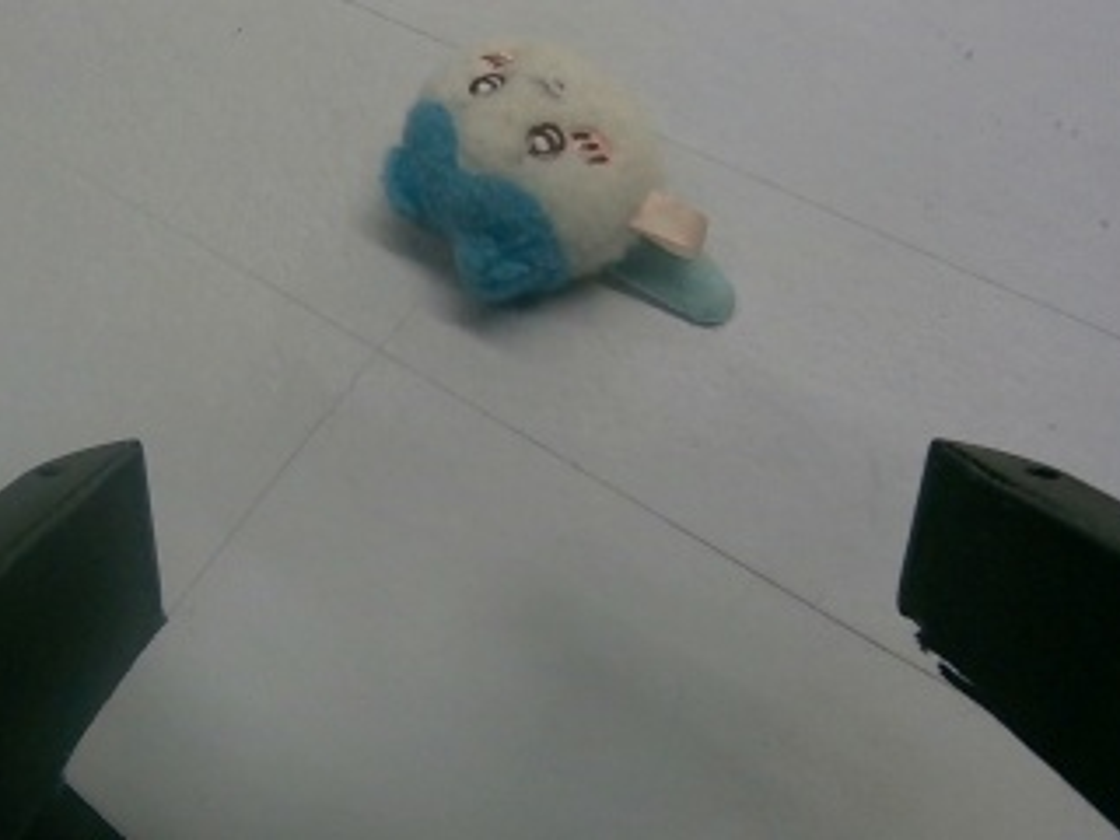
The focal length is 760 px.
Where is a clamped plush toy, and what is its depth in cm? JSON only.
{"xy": [523, 166], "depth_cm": 16.0}
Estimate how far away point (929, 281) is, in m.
0.180
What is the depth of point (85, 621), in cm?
7.3
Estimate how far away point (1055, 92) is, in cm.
20.0
